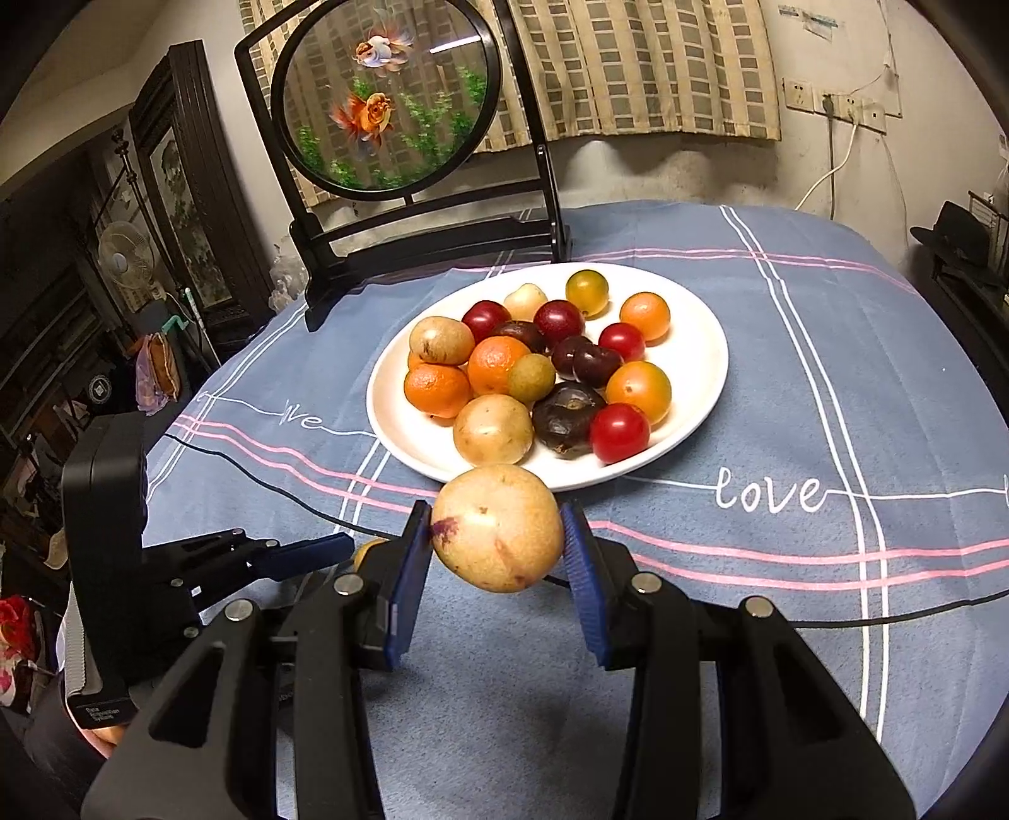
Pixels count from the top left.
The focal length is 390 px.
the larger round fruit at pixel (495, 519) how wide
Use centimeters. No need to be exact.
4cm
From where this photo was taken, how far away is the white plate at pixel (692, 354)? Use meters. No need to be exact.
0.24m
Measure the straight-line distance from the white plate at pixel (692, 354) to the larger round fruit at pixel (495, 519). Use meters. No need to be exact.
0.20m
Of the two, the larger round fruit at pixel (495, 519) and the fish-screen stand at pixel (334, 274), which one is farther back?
The fish-screen stand
